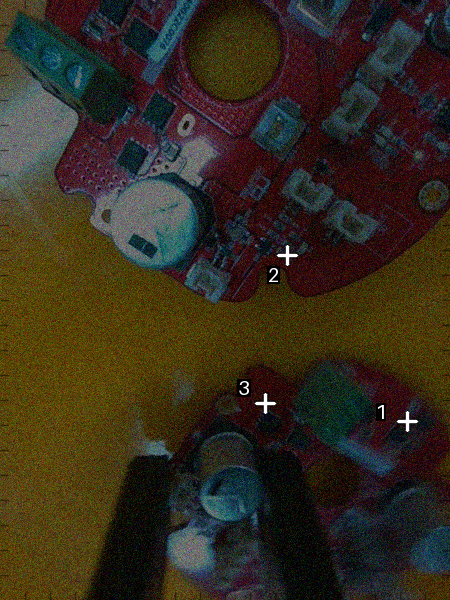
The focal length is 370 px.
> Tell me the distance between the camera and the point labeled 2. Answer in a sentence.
Measured from the camera, the point labeled 2 is 8.1 centimetres away.
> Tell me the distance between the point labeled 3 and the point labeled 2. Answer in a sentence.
The actual distance between the point labeled 3 and the point labeled 2 is close to 4.6 centimetres.
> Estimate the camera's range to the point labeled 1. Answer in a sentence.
The distance from the camera to the point labeled 1 is 10.5 centimetres.
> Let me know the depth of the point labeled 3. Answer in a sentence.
Looking through the camera, the point labeled 3 is about 10.4 centimetres away.
